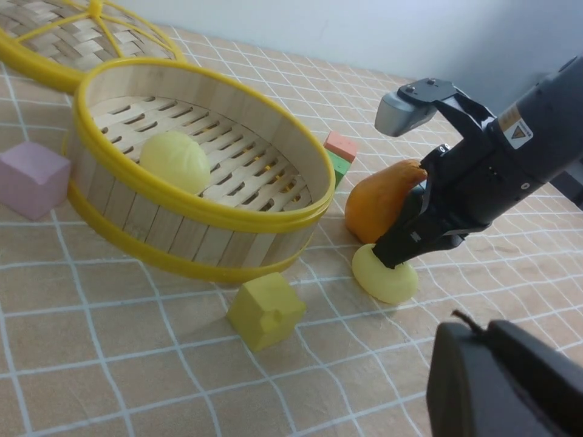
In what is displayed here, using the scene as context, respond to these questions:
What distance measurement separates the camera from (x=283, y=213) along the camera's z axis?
398mm

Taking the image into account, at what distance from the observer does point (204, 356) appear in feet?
1.13

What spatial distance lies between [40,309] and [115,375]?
6.0 cm

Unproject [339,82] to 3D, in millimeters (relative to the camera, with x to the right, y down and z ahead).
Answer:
(78, -220, 899)

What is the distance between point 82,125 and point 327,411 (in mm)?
253

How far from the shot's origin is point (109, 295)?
1.141 feet

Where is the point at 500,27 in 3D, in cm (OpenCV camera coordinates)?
(41.7, -38.4, 113.3)

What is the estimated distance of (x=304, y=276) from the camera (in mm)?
462

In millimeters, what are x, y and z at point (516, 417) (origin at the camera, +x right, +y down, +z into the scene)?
(34, 31, 86)

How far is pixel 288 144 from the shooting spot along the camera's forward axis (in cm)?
53.9

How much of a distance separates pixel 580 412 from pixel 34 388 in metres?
0.27

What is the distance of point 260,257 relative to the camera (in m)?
0.41

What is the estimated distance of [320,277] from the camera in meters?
0.47

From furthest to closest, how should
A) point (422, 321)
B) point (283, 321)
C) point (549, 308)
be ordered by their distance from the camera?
point (549, 308) → point (422, 321) → point (283, 321)

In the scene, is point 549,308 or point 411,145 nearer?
point 549,308

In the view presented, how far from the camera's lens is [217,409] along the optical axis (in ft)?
1.04

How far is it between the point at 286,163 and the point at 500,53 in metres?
0.85

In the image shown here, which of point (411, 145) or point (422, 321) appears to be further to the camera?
point (411, 145)

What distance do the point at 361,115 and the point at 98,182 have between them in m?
0.53

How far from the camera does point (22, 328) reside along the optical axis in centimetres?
30.1

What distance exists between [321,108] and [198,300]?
0.46 metres

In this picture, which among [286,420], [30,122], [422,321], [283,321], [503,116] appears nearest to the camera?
[286,420]

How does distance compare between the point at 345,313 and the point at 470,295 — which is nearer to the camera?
the point at 345,313
